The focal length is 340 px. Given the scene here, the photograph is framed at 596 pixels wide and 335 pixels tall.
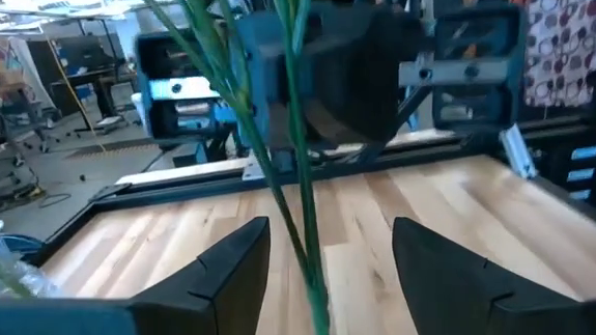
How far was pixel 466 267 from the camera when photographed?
0.229 feet

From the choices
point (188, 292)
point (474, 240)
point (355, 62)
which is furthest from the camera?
point (474, 240)

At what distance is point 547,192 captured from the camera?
450 millimetres

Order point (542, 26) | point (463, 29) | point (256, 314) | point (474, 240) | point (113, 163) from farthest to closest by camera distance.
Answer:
1. point (113, 163)
2. point (542, 26)
3. point (474, 240)
4. point (463, 29)
5. point (256, 314)

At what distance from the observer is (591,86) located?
1.927 ft

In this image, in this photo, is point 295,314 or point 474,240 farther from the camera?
point 474,240

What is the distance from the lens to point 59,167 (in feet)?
12.809

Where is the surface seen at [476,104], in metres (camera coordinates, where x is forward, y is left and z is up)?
(0.161, -0.087, 0.031)

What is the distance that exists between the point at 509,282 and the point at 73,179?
4098mm

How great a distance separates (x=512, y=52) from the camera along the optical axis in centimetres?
14.9

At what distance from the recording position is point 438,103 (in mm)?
165

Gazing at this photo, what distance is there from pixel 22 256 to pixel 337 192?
475 mm

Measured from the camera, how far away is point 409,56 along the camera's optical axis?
0.505 feet

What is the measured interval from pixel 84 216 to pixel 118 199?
0.060 m

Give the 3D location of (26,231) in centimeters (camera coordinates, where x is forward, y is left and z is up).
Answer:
(259.6, 209.5, -49.7)

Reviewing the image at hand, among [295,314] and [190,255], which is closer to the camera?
[295,314]

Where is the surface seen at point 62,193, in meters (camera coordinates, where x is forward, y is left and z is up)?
(3.161, 2.205, -0.244)

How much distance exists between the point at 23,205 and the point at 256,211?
3.603m

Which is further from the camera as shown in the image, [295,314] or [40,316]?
[295,314]

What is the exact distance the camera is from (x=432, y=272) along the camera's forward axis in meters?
0.078

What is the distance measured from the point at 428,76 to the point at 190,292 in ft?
0.460

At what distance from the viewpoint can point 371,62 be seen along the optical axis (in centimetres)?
13.2

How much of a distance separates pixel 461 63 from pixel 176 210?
1.747 feet
